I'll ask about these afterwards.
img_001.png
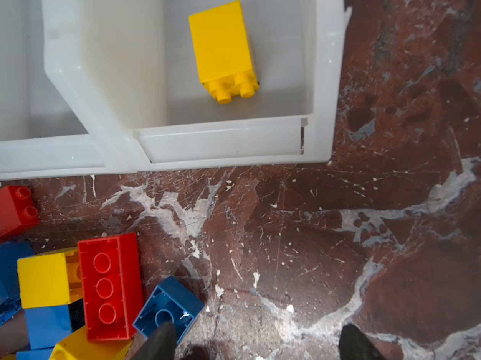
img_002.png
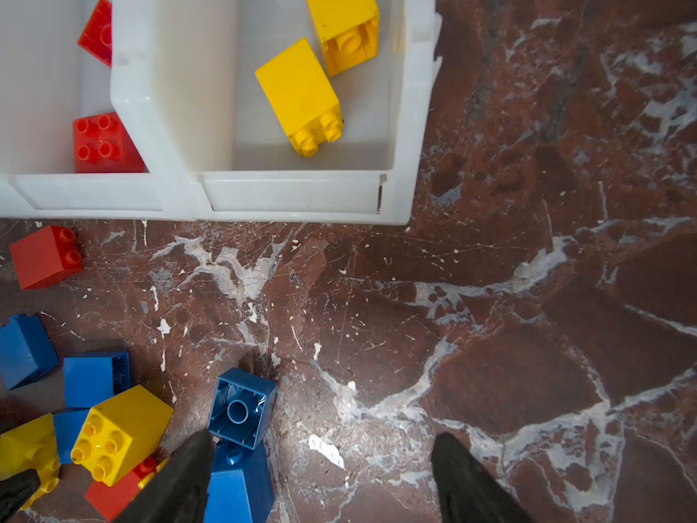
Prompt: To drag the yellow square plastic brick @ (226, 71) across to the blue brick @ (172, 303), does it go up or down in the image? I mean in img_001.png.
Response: down

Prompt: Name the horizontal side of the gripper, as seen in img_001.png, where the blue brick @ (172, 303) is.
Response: left

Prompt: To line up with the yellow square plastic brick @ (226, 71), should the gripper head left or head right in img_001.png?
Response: left

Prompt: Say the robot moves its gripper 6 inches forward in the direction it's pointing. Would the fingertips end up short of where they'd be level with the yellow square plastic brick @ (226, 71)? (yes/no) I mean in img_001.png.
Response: no

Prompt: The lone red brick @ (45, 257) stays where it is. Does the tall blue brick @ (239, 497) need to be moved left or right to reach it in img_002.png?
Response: left

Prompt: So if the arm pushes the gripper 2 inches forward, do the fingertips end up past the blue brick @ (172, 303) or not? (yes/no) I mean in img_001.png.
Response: no

